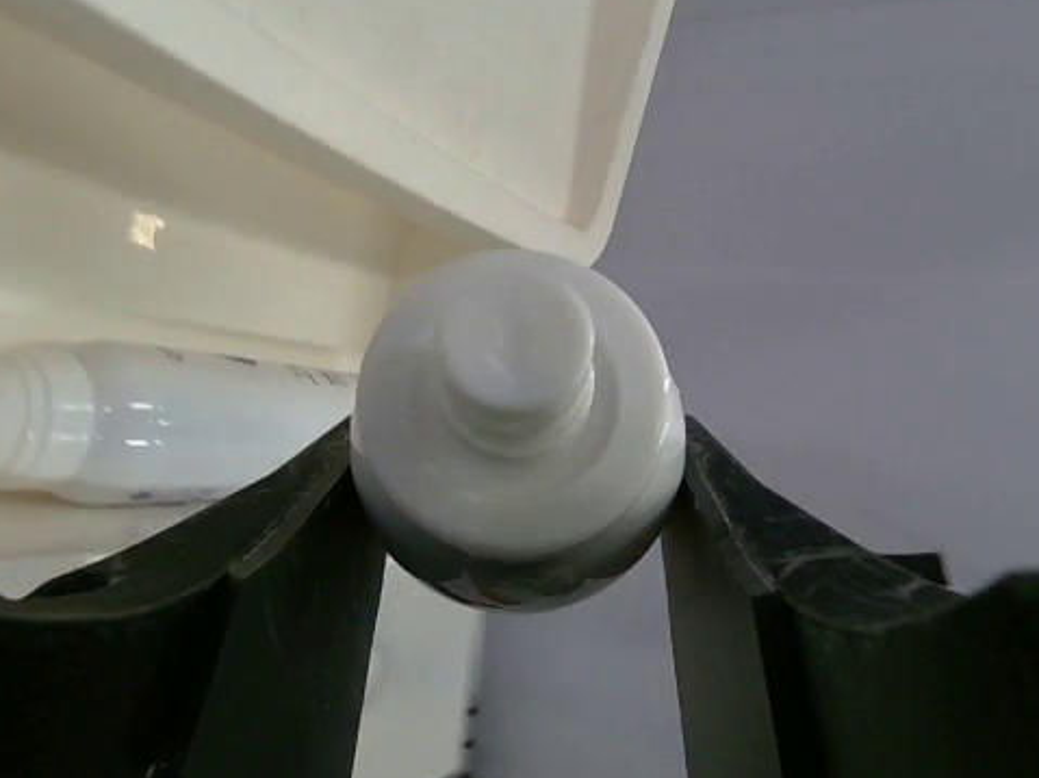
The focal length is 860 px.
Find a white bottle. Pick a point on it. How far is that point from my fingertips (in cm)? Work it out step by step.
Where the fingertips would meet: pixel (525, 422), depth ~ 14.9 cm
White bottle: pixel (98, 425), depth ~ 20.6 cm
Ahead = object depth - fingertip depth = 20.6 - 14.9 = 5.7 cm
Right of the fingertips ~ -10.6 cm
Down from the fingertips ~ 0.7 cm
Straight-line distance = sqrt(ahead**2 + right**2 + down**2) = sqrt(5.7**2 + (-10.6)**2 + 0.7**2) = 12.1 cm
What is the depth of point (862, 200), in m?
0.720
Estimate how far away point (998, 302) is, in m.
0.669
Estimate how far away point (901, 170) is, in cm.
71.0
